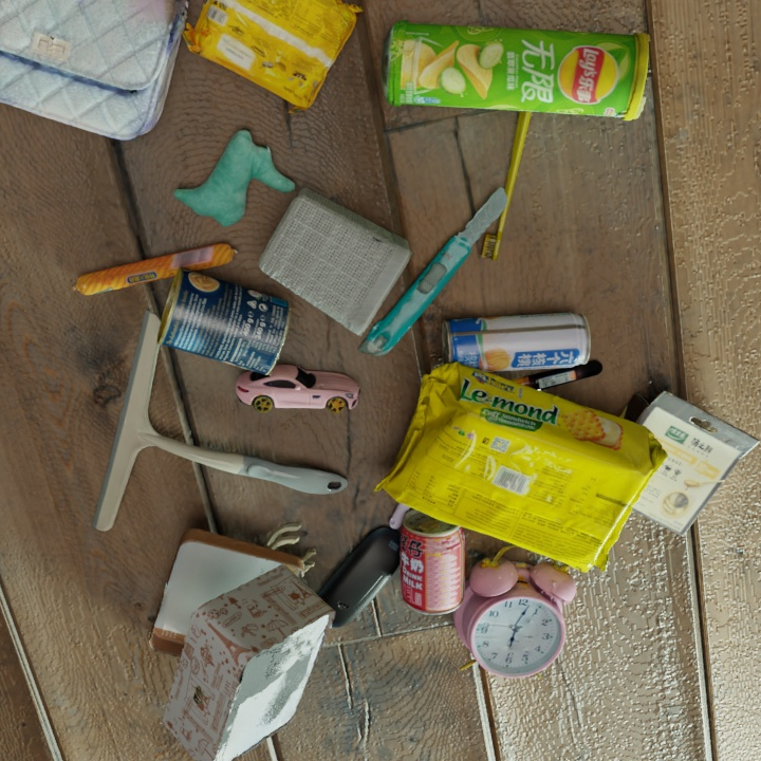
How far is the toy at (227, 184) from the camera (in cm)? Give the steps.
Opposite edges: (198, 214), (269, 147)
Real size across the view ≈ 9.1 cm
Size in pixels = √((269 - 198)² + (214 - 147)²) = 98 px
Focal length ≈ 970 px
Depth = focal length · real size / size in pixels = 970 · 9.1 / 98 = 90.1 cm
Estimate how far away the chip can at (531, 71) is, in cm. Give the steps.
Opposite edges: (383, 65), (647, 78)
Real size across the view ≈ 22.7 cm
Size in pixels = √((647 - 383)² + (78 - 65)²) = 264 px
Depth = focal length · real size / size in pixels = 970 · 22.7 / 264 = 83.4 cm
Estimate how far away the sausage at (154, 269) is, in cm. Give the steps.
Opposite edges: (74, 287), (235, 250)
Real size across the view ≈ 15.8 cm
Size in pixels = √((235 - 74)² + (287 - 250)²) = 165 px
Depth = focal length · real size / size in pixels = 970 · 15.8 / 165 = 92.9 cm
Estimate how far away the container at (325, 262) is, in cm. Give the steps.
Opposite edges: (276, 226), (388, 293)
Real size across the view ≈ 12.0 cm
Size in pixels = √((388 - 276)² + (293 - 226)²) = 131 px
Depth = focal length · real size / size in pixels = 970 · 12.0 / 131 = 88.9 cm
